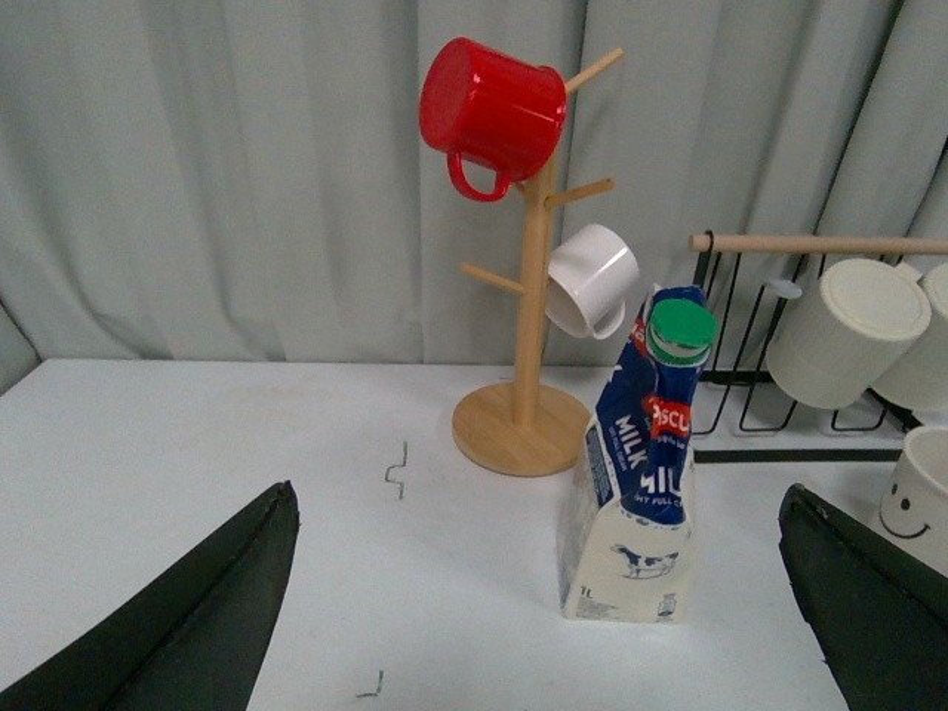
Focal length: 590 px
**Question:** Before I pick it up, is the small white mug @ (864, 314) wider than 0.04 m?
(1) No (2) Yes
**Answer:** 2

**Question:** Is the breadth of the green cap smaller than 0.01 m?
(1) Yes (2) No
**Answer:** 2

**Question:** For the log: distance between the green cap @ (683, 326) and the small white mug @ (864, 314)?
(1) 0.223 m (2) 0.146 m (3) 0.340 m (4) 0.518 m
**Answer:** 1

